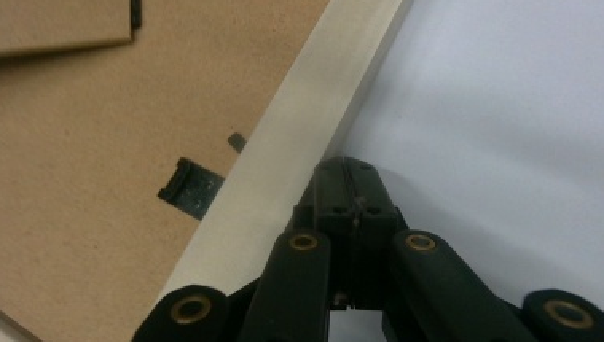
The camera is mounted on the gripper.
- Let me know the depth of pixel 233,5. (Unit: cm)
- ~16.7 centimeters
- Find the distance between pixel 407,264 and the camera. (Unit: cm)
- ~6.5 centimeters
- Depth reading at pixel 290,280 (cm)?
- ~6.0 centimeters
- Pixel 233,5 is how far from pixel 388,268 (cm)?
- ~14.5 centimeters
